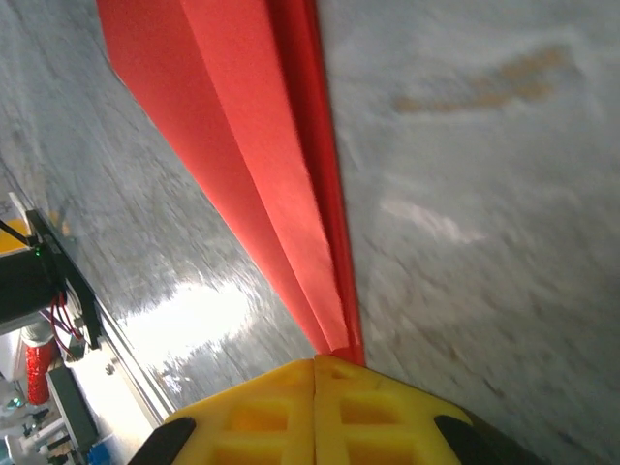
[INFO] range to the surface at (131, 208): 6.8 inches
[INFO] the surface at (332, 170) to the surface at (462, 170) dist: 1.0 inches
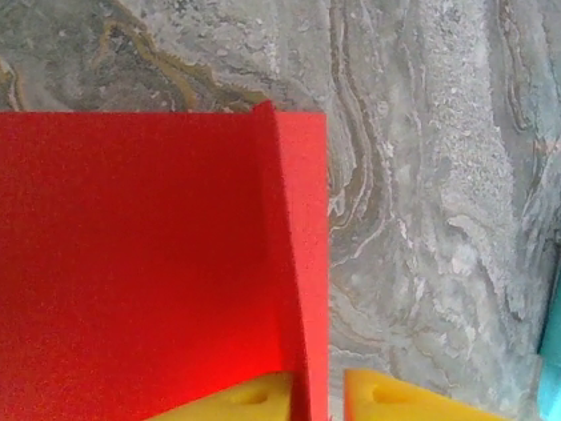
[INFO] range to the surface at (379, 121): 7.2 inches
[INFO] the surface at (253, 149) to the surface at (547, 345) dist: 11.0 inches
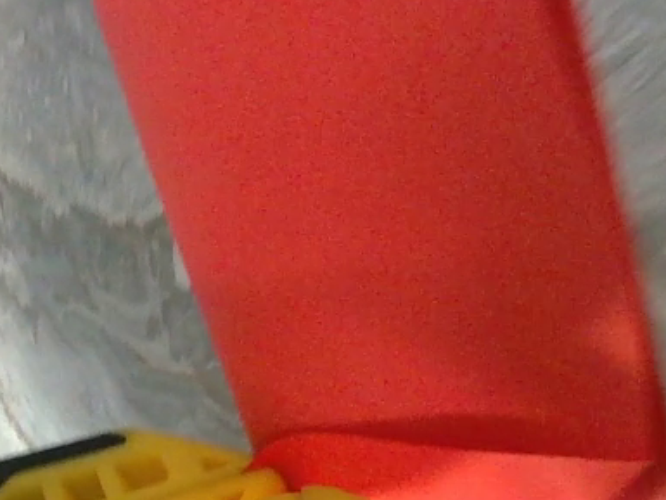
[INFO] range to the surface at (232, 135): 5.5 inches
[INFO] the surface at (571, 253) to the surface at (485, 142) dist: 0.8 inches
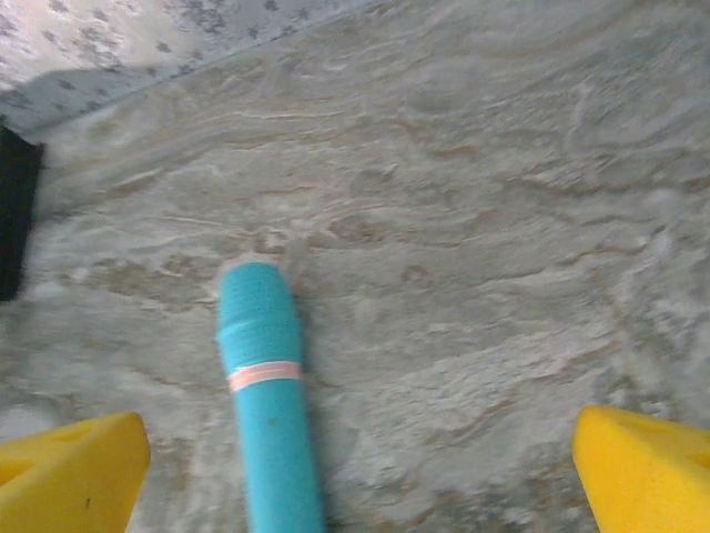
[INFO] range to the surface at (315, 70): 14.4 inches
[INFO] the surface at (475, 116) to the surface at (97, 424) dist: 11.2 inches
